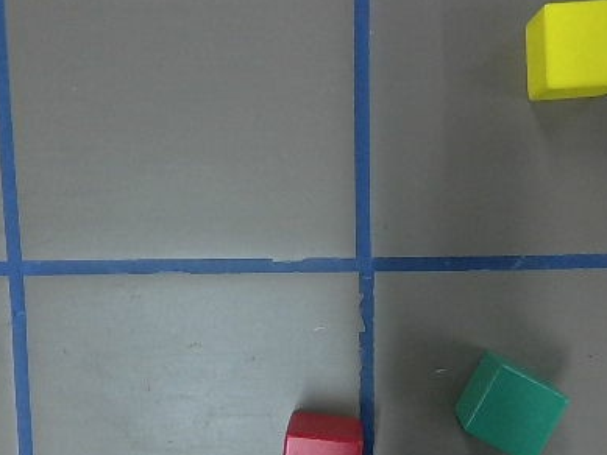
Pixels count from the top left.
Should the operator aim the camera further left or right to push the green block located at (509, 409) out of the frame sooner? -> left
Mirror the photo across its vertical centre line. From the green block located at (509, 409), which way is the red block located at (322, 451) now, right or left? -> right
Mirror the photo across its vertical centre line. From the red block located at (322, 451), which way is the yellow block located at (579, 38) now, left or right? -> left
